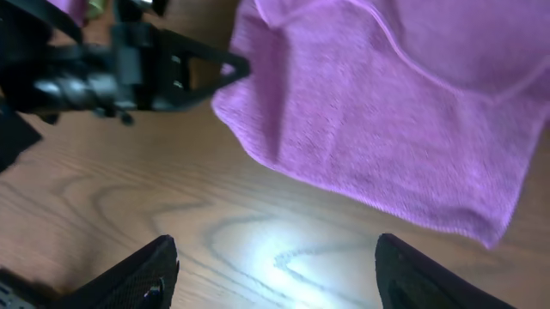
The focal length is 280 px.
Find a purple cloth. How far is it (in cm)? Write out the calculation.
Pixel: (388, 106)
Edge pixels: (234, 36), (541, 130)
Span in the image = sqrt((541 - 234)^2 + (130 - 36)^2) = 321 px
Actual span ≈ 29.1 cm
Distance = focal length * actual span / span in the image = 280 * 29.1 / 321 = 25.4 cm
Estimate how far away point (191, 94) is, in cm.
23.9
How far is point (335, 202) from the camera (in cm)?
27.1
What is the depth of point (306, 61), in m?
0.29
